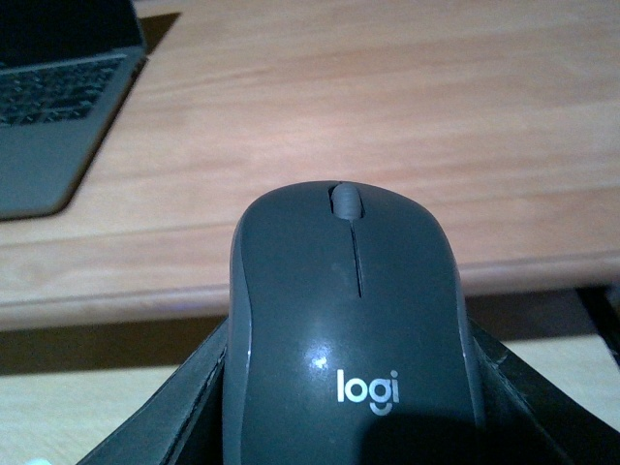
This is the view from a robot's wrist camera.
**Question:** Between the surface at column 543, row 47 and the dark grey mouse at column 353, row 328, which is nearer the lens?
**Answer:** The dark grey mouse at column 353, row 328 sits closer.

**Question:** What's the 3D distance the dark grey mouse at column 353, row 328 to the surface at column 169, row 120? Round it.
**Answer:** Straight line: 25 centimetres.

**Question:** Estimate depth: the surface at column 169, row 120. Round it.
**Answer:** About 28 centimetres.

